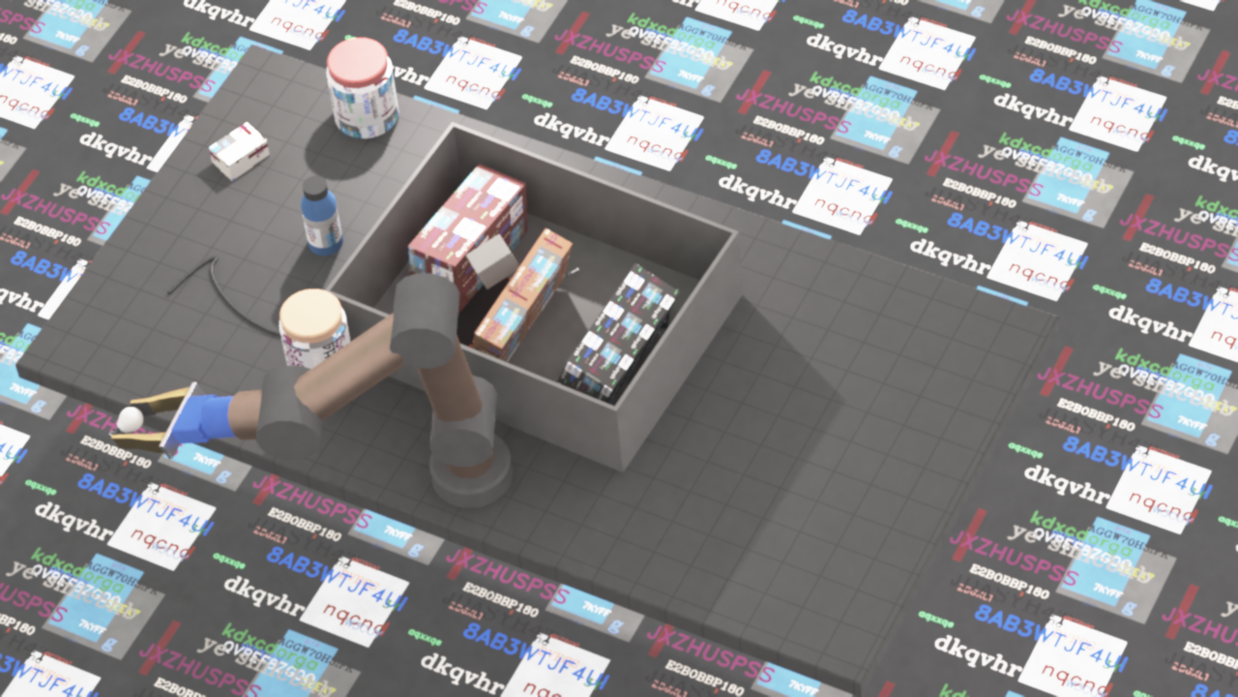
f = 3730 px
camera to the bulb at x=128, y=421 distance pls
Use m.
Somewhere near 4.34 m.
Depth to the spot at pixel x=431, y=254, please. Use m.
Roughly 4.48 m.
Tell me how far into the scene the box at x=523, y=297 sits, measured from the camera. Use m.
4.44 m or so.
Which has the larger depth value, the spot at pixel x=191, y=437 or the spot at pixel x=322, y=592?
Farther: the spot at pixel x=322, y=592
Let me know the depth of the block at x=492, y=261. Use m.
That's 4.45 m.
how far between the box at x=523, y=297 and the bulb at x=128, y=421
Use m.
The distance is about 0.49 m.
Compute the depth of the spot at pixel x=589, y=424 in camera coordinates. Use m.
Approximately 4.35 m.
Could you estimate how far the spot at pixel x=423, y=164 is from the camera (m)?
I'd say 4.55 m.
